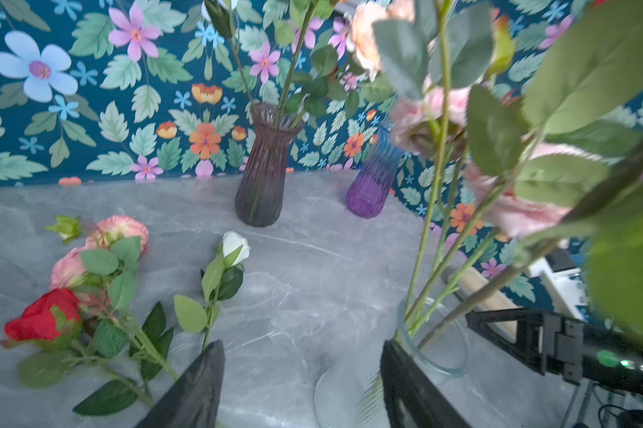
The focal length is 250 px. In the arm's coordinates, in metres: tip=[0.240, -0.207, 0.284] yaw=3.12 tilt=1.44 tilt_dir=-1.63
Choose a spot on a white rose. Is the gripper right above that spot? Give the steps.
White rose: at (234, 241)
Where the gripper would land: below the image
Gap right in the image ≈ -0.058 m
Gap up in the image ≈ 0.274 m
Image right, in the arm's axes = (cos(yaw), sin(yaw)) = (cos(3.12), sin(3.12)) = (-1.000, 0.022)
Image up, in the arm's axes = (-sin(yaw), cos(yaw)) = (-0.022, -1.000)
Move = gap right × image right + gap up × image up = -0.058 × (-1.000, 0.022) + 0.274 × (-0.022, -1.000) = (0.052, -0.275) m
New position = tip + move = (0.240, -0.207) + (0.052, -0.275) = (0.292, -0.482) m
Length of the move = √(0.052² + (-0.275)²) = 0.280 m
Lined up (within 0.02 m)? 0.280 ≥ 0.02, so no
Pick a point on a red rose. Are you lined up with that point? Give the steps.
Red rose: at (37, 325)
Where the gripper would land: below the image
Gap right in the image ≈ -0.230 m
Gap up in the image ≈ 0.110 m
Image right, in the arm's axes = (cos(yaw), sin(yaw)) = (cos(3.12), sin(3.12)) = (-1.000, 0.022)
Image up, in the arm's axes = (-sin(yaw), cos(yaw)) = (-0.022, -1.000)
Move = gap right × image right + gap up × image up = -0.230 × (-1.000, 0.022) + 0.110 × (-0.022, -1.000) = (0.228, -0.115) m
New position = tip + move = (0.240, -0.207) + (0.228, -0.115) = (0.468, -0.322) m
Length of the move = √(0.228² + (-0.115)²) = 0.255 m
Lined up (within 0.02 m)? 0.255 ≥ 0.02, so no
